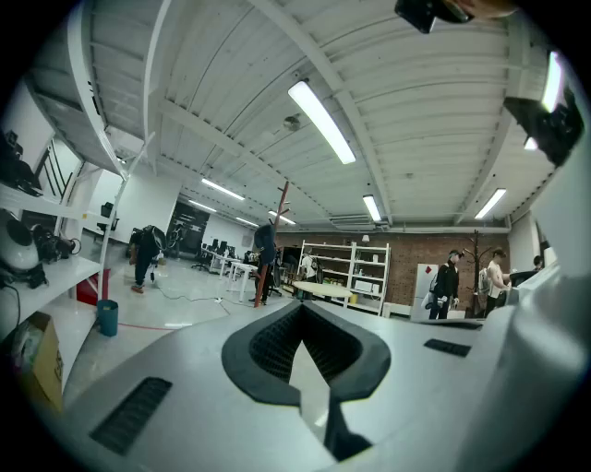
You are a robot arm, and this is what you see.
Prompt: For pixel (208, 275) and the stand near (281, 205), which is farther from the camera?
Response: pixel (208, 275)

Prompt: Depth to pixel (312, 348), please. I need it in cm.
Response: 7.0 cm

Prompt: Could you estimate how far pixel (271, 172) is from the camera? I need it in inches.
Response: 103.9 in

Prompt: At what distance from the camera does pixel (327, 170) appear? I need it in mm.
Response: 2370 mm

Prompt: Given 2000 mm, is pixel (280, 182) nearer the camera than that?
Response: no

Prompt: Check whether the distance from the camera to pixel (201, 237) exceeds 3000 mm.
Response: yes

